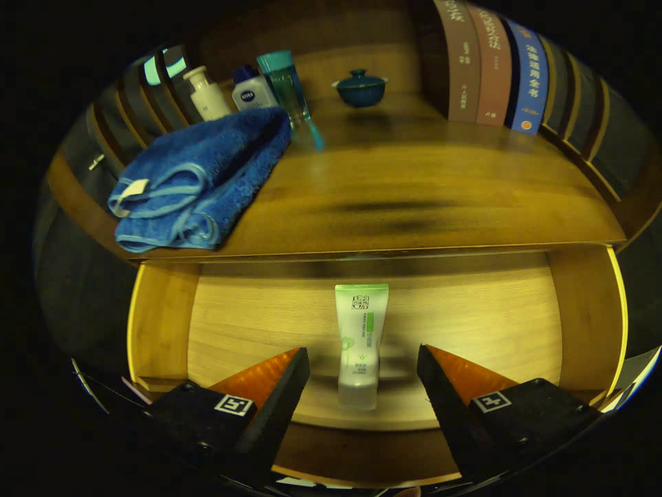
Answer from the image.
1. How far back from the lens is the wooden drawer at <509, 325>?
Approx. 16.0 centimetres
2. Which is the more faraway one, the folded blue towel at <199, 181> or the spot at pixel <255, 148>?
The spot at pixel <255, 148>
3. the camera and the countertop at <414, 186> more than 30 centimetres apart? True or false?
False
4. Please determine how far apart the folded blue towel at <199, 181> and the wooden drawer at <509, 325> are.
Approx. 30.4 centimetres
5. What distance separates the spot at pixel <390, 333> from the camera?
Approx. 19.5 centimetres
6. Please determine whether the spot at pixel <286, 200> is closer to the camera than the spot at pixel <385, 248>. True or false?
False
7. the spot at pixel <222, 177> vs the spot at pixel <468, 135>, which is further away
The spot at pixel <468, 135>
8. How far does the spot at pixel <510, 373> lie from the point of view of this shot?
Approx. 13.5 centimetres
